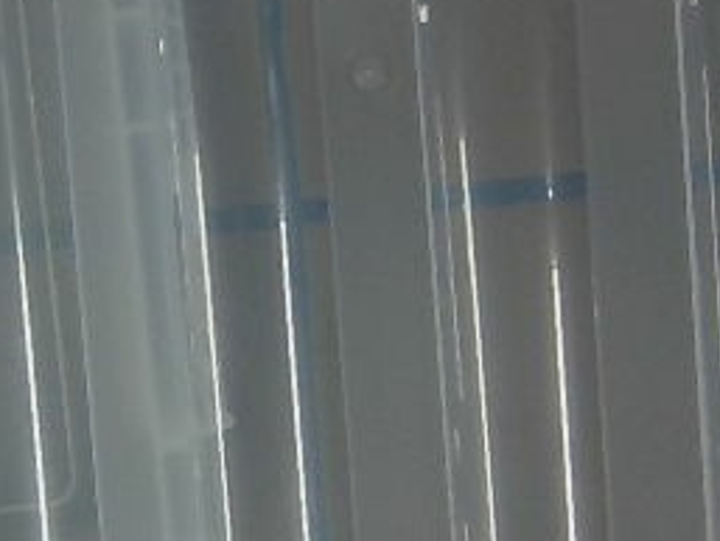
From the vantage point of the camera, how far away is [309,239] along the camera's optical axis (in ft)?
1.648

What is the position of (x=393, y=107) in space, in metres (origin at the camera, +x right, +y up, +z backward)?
(0.013, 0.062, -0.502)

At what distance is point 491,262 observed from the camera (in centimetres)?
51.6

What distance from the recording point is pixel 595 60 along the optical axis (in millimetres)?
513

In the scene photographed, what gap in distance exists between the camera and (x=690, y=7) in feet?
1.695

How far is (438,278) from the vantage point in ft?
1.683

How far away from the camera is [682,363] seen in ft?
1.749

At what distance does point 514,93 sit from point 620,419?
133 millimetres

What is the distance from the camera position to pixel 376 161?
1.651ft

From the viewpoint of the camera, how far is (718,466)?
1.773ft

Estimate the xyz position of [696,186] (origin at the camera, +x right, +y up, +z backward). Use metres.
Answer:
(0.128, 0.033, -0.526)

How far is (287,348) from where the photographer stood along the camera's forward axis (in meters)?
0.506

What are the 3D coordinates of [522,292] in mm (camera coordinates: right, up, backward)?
(62, -8, -519)
